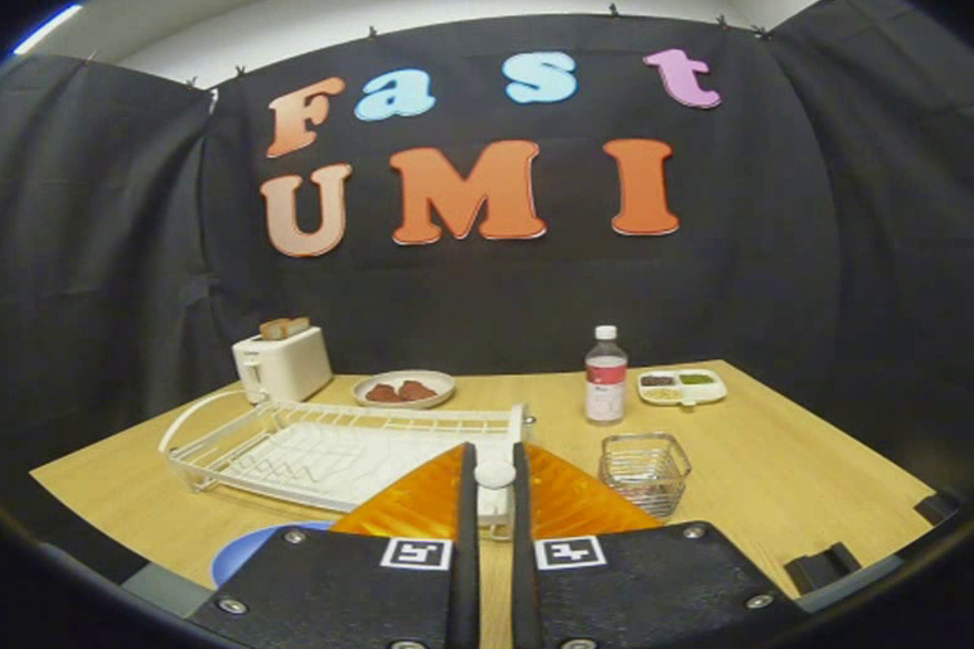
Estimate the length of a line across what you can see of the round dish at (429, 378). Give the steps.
Actual size ≈ 20.0 cm
Edge pixels: (353, 390), (454, 390)
Apparent size = 454 - 353 = 101 px
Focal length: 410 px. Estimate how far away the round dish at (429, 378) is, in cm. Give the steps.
Distance = focal length · actual size / apparent size = 410 · 20.0 / 101 = 81.2 cm
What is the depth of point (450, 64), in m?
0.86
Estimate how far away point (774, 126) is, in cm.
74.0
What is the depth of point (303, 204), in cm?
97.7
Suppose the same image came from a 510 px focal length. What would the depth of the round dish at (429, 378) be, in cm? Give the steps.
Distance = focal length · actual size / apparent size = 510 · 20.0 / 101 = 101.0 cm
